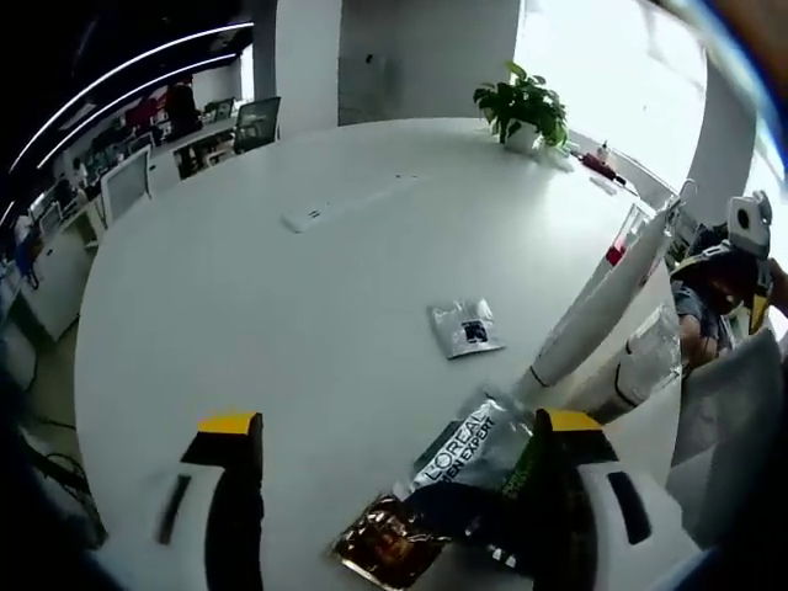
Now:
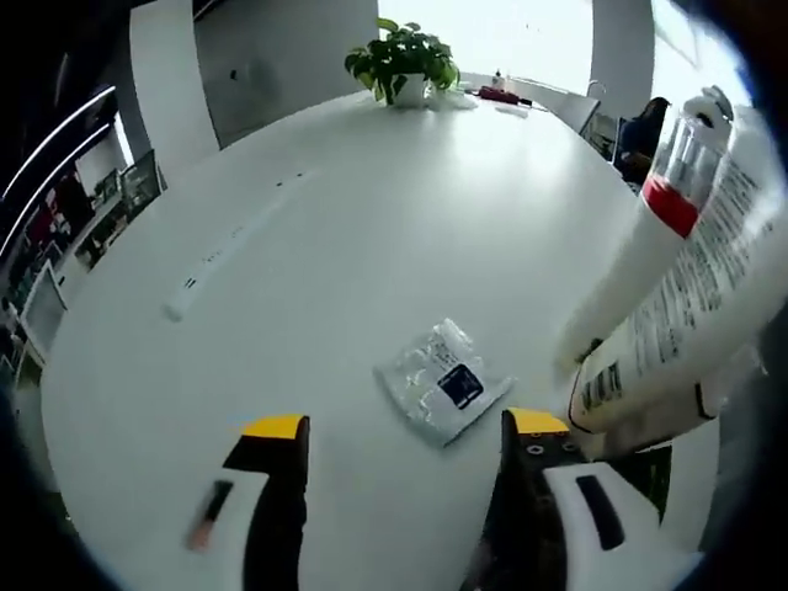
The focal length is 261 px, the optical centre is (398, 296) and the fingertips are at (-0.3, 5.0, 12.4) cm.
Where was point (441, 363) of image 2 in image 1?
[468, 316]
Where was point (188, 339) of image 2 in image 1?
[304, 246]
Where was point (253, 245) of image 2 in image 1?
[369, 210]
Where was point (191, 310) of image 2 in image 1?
[310, 231]
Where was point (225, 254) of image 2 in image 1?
[343, 208]
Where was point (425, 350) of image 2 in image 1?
[460, 304]
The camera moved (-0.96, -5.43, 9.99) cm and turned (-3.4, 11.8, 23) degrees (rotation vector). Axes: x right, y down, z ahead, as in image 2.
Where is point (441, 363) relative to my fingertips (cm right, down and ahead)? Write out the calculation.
Match in image 1: (468, 316)
Lens distortion: small
With the camera's turn undone = (468, 316) rotated by (3.4, -11.8, -23) degrees = (413, 283)
Parallax in y = 283 − 363 = -80 px
Pixels from centre = 283 − 296 = -13 px
Depth = (focal length × move down − pixels from centre × move ahead) ÷ parallax = (261 × (-5.43) − (-13) × 9.99) ÷ (-80) = (-1417.23 − (-129.87)) ÷ (-80) = -1287.36 ÷ (-80) = 16.1 cm
Right of the camera ≈ 2.7 cm
Down from the camera ≈ 4.3 cm
From the fingertips = (right, down, depth) − fingertips = (2.7, 4.3, 16.1) − (-0.3, 5.0, 12.4) = (3.0, -0.7, 3.7) cm
Between the fingers? no
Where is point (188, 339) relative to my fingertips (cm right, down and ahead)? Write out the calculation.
Match in image 1: (304, 246)
Lens distortion: too large to triangulate
Depth by eye ≈ 17.3 cm
Right of the camera ≈ -18.6 cm
Down from the camera ≈ 3.8 cm
From the fingertips = (right, down, depth) − fingertips = (-18.6, 3.8, 17.3) − (-0.3, 5.0, 12.4) = (-18.3, -1.2, 4.9) cm
Between the fingers? no
